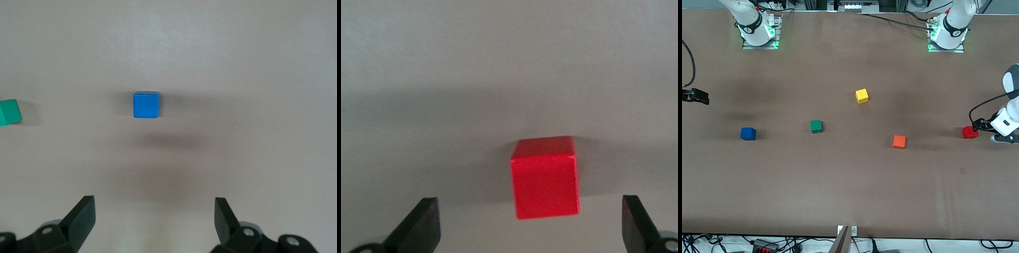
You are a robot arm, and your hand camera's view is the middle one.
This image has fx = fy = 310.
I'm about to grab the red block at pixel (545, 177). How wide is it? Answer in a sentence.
I'd estimate 2.0 inches.
